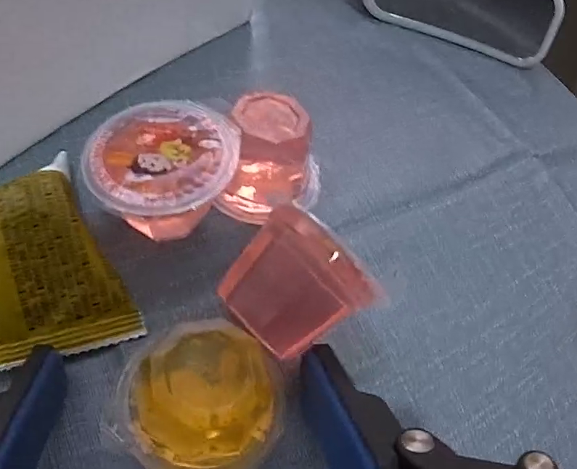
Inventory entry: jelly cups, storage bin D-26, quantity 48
Figure out whether the yellow-green snack packet at (18, 272) or the upturned pink cup at (272, 141) is nearer the camera.
The yellow-green snack packet.

If you stretched a string from the pink jelly cup at (294, 287) straight to the blue tablecloth at (483, 316), how long would it be, in mm? No need to be exact. Don't use digits.
Eighty-three millimetres.

I want to know how far the orange jelly cup at (203, 406) is from the camera. Answer in mm. No need to be exact. Don't use digits.
Ninety-four millimetres.

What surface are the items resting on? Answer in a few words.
A blue-grey cloth

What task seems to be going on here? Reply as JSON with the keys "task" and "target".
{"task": "reaching to pick up an item with a gripper", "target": "probably a jelly cup"}

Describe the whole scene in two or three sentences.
Several small clear cups of pink jelly and one of yellow-orange jelly sit on a blue-grey cloth, next to an olive-green packet. The dark and blue fingers of a gripper reach in from the bottom of the view. A white surface is in the upper left corner, and part of a rounded metal frame shows at the top right.

Tell me the distance from the camera to the pink jelly cup at (294, 287). Answer in mm. No need to be exact. Don't use digits.
One hundred thirteen millimetres.

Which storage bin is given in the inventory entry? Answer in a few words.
Bin D-26

